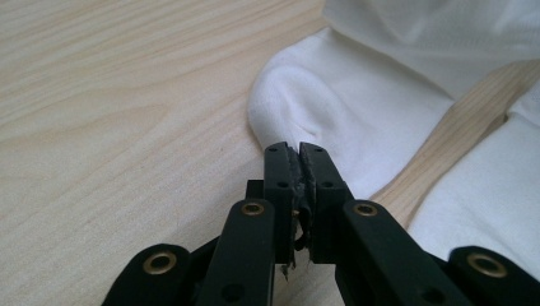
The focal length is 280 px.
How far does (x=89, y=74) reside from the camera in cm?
13.0

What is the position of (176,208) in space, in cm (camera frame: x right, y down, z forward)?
(-3.6, 2.1, 10.5)

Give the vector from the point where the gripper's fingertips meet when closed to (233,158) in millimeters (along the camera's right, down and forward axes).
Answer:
(-25, -5, 4)

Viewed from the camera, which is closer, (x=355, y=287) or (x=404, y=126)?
(x=355, y=287)

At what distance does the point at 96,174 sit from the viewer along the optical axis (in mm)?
108

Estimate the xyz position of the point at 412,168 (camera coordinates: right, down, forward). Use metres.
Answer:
(0.064, 0.007, 0.124)

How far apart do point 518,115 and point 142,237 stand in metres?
0.19

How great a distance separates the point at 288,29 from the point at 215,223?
0.384ft

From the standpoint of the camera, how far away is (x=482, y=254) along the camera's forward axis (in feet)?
0.18

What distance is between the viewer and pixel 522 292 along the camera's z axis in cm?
4.8

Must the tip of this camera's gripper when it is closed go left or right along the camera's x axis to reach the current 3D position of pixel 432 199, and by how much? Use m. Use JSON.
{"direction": "right", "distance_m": 0.058}

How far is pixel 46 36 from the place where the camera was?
0.14 meters

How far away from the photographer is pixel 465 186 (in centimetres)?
11.9

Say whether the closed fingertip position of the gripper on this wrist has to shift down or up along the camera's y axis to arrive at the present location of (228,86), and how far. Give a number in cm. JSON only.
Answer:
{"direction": "up", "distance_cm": 4.0}

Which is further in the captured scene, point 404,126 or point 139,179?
point 404,126

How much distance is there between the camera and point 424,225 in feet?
0.35

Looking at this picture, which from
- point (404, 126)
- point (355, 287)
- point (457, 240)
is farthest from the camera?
point (404, 126)

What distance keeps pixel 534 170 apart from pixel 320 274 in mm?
115

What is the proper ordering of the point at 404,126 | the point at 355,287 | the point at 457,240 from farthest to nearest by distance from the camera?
the point at 404,126, the point at 457,240, the point at 355,287

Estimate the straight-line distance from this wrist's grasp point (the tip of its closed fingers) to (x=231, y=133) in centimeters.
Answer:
3.3

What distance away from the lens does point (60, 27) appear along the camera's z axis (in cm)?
14.2

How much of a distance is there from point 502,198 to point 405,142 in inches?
1.81

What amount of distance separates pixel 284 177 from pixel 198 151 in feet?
0.18

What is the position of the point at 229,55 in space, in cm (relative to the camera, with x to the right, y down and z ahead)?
(-2.1, -5.1, 14.5)

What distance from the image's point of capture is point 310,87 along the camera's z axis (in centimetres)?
12.4

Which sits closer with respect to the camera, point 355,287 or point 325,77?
point 355,287
